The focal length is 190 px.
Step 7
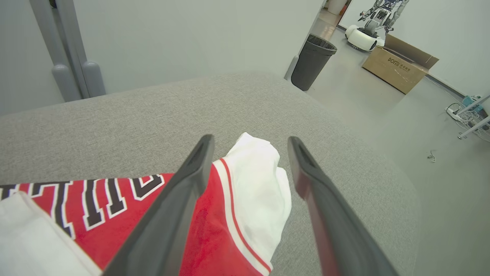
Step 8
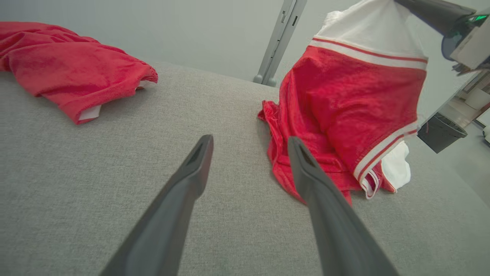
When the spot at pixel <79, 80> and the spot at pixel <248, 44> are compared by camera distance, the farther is the spot at pixel <248, 44>.
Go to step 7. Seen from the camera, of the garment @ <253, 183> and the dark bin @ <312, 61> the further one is the dark bin.
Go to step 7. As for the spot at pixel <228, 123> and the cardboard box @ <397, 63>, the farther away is the cardboard box @ <397, 63>.
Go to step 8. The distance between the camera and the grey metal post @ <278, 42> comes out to 76.6 cm.
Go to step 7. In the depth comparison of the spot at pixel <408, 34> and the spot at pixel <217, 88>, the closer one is the spot at pixel <217, 88>.
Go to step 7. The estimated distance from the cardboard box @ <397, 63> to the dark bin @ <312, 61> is 144.0 cm.
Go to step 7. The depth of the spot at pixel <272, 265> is 18.8 cm.
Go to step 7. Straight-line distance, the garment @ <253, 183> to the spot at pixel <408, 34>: 405.6 cm.
